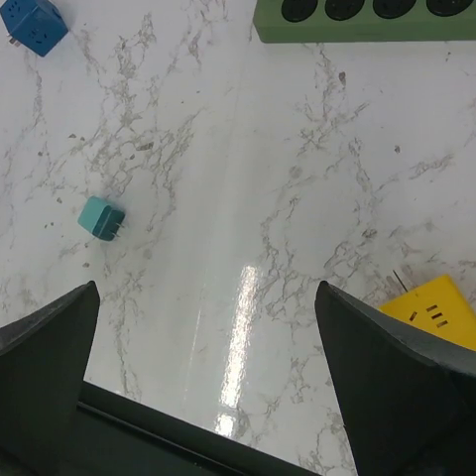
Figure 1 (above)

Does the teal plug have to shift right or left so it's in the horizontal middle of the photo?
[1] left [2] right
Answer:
2
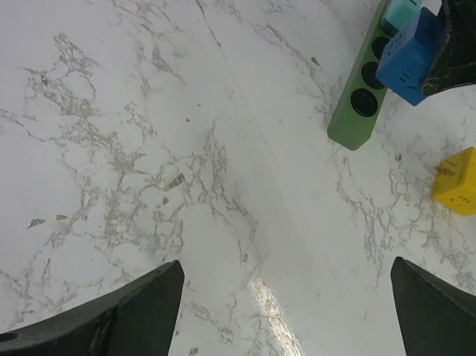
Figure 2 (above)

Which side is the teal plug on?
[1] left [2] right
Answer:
2
